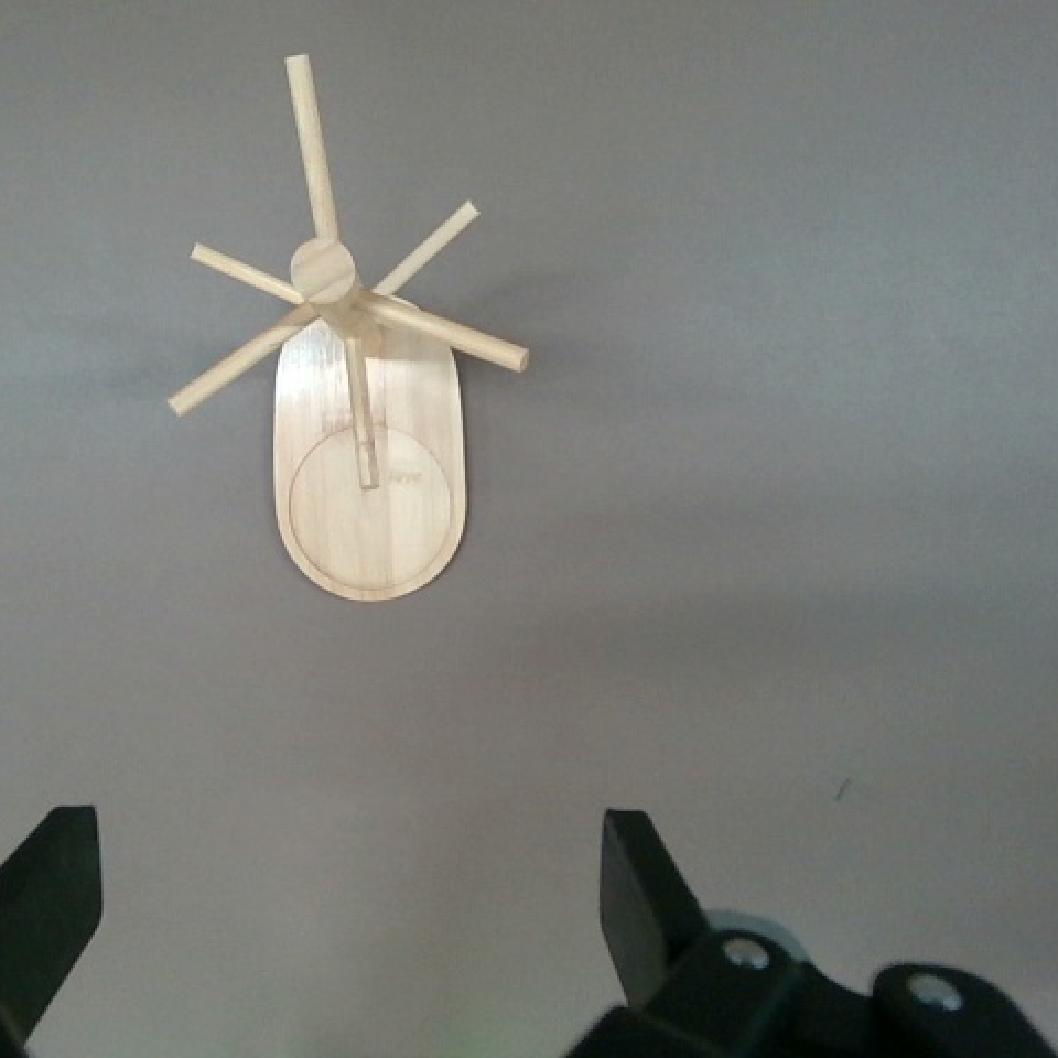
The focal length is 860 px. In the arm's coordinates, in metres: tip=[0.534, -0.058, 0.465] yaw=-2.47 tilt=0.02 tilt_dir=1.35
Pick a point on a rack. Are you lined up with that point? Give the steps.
Rack: pixel (364, 474)
Spot straight below the gripper: (398, 562)
Error right in the picture ≈ -0.012 m
Error up in the picture ≈ 0.068 m
Picture right, in the arm's axes = (cos(yaw), sin(yaw)) = (cos(-2.47), sin(-2.47)) = (-0.783, -0.622)
Picture up, in the arm's axes = (-sin(yaw), cos(yaw)) = (0.622, -0.783)
Move = error right × picture right + error up × picture up = -0.012 × (-0.783, -0.622) + 0.068 × (0.622, -0.783) = (0.052, -0.046) m
Target = tip + move = (0.534, -0.058) + (0.052, -0.046) = (0.586, -0.104) m
Length of the move = √(0.052² + (-0.046)²) = 0.069 m
Lined up (within 0.02 m)? 0.069 ≥ 0.02, so no
